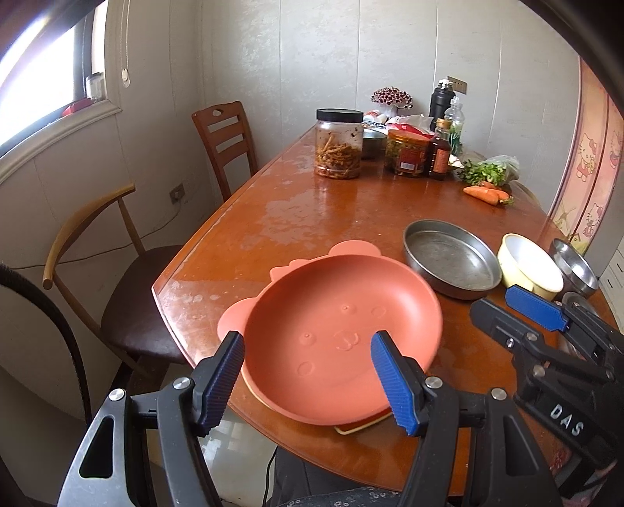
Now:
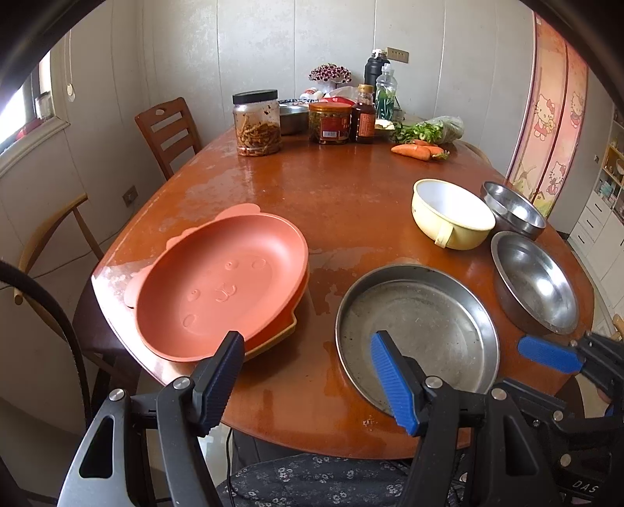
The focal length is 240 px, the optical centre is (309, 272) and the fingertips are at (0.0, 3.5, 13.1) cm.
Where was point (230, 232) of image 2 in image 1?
[346, 271]
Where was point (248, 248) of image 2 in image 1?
[366, 293]
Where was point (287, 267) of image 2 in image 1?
[417, 323]
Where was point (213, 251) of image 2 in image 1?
[326, 290]
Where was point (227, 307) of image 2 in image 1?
[350, 359]
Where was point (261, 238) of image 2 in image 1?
[382, 283]
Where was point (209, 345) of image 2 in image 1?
[333, 405]
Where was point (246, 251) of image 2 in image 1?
[364, 296]
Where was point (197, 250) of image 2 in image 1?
[308, 286]
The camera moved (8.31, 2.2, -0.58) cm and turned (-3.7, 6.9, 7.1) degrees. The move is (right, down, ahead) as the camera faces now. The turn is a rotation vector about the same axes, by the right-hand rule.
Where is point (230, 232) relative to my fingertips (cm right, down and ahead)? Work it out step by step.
Match in image 1: (346, 271)
Lens distortion: small
Without the rotation = (346, 271) rotated by (3.7, -6.9, -7.1) degrees = (316, 253)
Shift in x = 316 − 230 = 86 px
Pixels from centre = 316 − 309 = 7 px
Depth = (focal length × move right − pixels from centre × move ahead) / shift = (240 × 8.31 − 7 × (-0.58)) / 86 = (1994.4 − (-4.06)) / 86 = 1998.46 / 86 = 23.2 cm
Right of the camera ≈ -8.0 cm
Down from the camera ≈ -4.0 cm
From the fingertips = (right, down, depth) − fingertips = (-8.0, -4.0, 23.2) − (0.0, 3.5, 13.1) = (-8.0, -7.5, 10.1) cm
Between the fingers? no
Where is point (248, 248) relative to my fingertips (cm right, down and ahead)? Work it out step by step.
Match in image 1: (366, 293)
Lens distortion: small
Without the rotation = (366, 293) rotated by (3.7, -6.9, -7.1) degrees = (337, 272)
Shift in x = 337 − 248 = 89 px
Pixels from centre = 337 − 309 = 28 px
Depth = (focal length × move right − pixels from centre × move ahead) / shift = (240 × 8.31 − 28 × (-0.58)) / 89 = (1994.4 − (-16.24)) / 89 = 2010.64 / 89 = 22.6 cm
Right of the camera ≈ -5.9 cm
Down from the camera ≈ -2.3 cm
From the fingertips = (right, down, depth) − fingertips = (-5.9, -2.3, 22.6) − (0.0, 3.5, 13.1) = (-5.9, -5.8, 9.5) cm
Between the fingers? no
